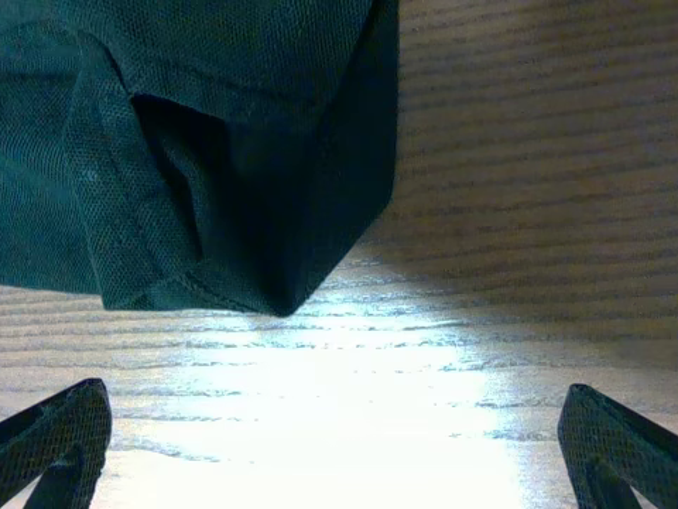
Q: Camera-to-point at (x=201, y=407) range?
A: It's roughly 0.142 metres from the lens.
Q: Is the point at (x=664, y=191) or is the point at (x=23, y=272) the farther one from the camera?
A: It would be the point at (x=23, y=272).
Q: distance camera the point at (x=86, y=352)
A: About 0.146 metres from the camera.
Q: Using depth, how far is the point at (x=23, y=272) from the point at (x=656, y=321)?
A: Straight line: 0.181 metres.
Q: How far does the camera sit from the point at (x=658, y=191)?
A: 0.111 metres or so.
